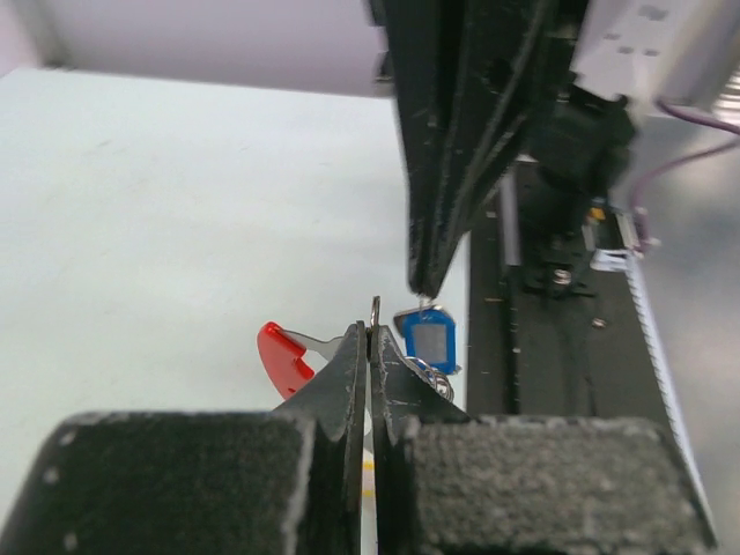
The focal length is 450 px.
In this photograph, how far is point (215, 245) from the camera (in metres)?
0.462

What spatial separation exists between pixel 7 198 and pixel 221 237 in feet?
0.859

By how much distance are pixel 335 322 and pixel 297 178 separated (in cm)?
21.1

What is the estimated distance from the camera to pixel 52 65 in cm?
73.9

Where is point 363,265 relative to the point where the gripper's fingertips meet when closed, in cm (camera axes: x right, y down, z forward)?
(-0.9, -3.3, 30.0)

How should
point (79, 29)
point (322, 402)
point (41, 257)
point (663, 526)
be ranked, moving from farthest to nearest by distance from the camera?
point (79, 29) → point (41, 257) → point (322, 402) → point (663, 526)

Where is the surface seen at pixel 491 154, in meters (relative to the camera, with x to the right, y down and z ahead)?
(0.043, -0.046, 0.164)

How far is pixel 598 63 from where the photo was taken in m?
0.356

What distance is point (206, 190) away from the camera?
0.517 metres

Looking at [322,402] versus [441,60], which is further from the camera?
[441,60]

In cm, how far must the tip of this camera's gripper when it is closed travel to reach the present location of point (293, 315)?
27.0

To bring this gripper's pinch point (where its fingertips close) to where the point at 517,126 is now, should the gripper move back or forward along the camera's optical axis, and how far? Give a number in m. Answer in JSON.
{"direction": "forward", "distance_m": 0.020}

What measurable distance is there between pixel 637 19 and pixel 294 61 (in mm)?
503

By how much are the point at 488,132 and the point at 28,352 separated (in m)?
0.421

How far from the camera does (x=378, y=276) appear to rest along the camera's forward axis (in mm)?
441

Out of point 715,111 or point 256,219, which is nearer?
point 256,219

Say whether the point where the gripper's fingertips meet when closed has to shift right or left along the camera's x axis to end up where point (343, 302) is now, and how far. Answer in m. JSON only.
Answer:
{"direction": "left", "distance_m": 0.026}

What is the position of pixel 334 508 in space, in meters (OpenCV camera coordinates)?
(-0.005, 0.028, 0.056)

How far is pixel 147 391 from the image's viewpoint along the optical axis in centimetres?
36.1

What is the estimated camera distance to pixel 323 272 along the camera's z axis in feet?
1.452

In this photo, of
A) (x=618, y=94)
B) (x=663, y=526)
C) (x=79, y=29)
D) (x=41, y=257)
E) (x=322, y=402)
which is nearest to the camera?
(x=663, y=526)

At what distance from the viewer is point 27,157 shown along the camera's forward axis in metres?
0.552

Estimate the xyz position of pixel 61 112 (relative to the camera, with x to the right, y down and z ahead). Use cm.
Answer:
(-43.2, -23.3, 61.8)

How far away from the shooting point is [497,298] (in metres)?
0.433

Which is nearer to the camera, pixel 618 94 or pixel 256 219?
pixel 618 94

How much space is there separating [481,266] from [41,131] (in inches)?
23.32

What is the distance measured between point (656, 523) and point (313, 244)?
447mm
